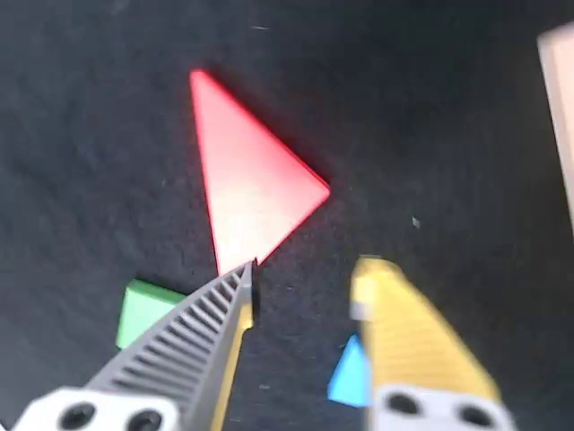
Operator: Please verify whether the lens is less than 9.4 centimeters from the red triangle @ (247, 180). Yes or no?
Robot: no
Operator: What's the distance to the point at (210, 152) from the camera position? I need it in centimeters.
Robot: Estimated at 15.8 centimeters.
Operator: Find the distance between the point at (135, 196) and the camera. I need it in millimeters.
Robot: The point at (135, 196) sits about 168 millimeters away.
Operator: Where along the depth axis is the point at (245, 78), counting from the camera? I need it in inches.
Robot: 5.8 inches, roughly.
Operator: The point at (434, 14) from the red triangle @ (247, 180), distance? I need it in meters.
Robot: Straight line: 0.087 meters.
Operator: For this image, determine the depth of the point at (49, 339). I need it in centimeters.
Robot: It's about 20.0 centimeters away.
